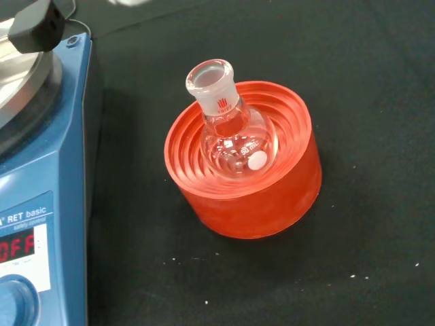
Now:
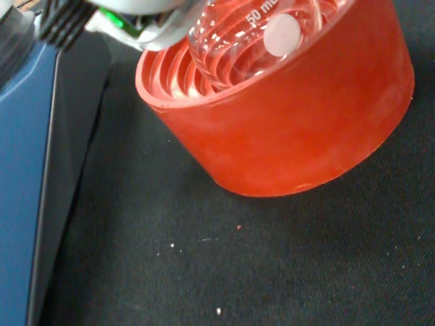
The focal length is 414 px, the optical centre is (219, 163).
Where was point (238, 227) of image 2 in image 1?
[217, 254]
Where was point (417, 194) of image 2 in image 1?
[313, 252]
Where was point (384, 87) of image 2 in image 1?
[305, 193]
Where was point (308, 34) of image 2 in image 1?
[271, 158]
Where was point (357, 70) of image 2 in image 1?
[294, 189]
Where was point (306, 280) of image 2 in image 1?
[255, 291]
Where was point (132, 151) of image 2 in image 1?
[135, 180]
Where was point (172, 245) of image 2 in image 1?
[173, 259]
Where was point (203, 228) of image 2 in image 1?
[194, 251]
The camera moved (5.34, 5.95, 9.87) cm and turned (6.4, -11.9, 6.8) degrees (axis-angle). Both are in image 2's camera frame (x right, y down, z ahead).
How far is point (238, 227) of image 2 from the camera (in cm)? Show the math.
In image 1: (217, 254)
Lens distortion: small
Corrected for the turn = (217, 254) rotated by (-6.4, 11.9, -6.8) degrees = (320, 301)
Parallax in x = 320 - 238 = 82 px
Pixels from centre = 320 - 219 = 101 px
Depth = (focal length * move right - pixels from centre * move ahead) / parallax = (414 * 5.34 - 101 * 9.87) / 82 = (2210.76 - 996.87) / 82 = 1213.89 / 82 = 14.8 cm
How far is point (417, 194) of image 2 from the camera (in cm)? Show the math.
In image 1: (313, 252)
Lens distortion: small
Corrected for the turn = (313, 252) rotated by (-6.4, 11.9, -6.8) degrees = (428, 292)
Parallax in y = 292 - 194 = 98 px
Pixels from centre = 292 - 163 = 129 px
Depth = (focal length * move down - pixels from centre * move ahead) / parallax = (414 * 5.95 - 129 * 9.87) / 98 = (2463.3 - 1273.23) / 98 = 1190.07 / 98 = 12.1 cm
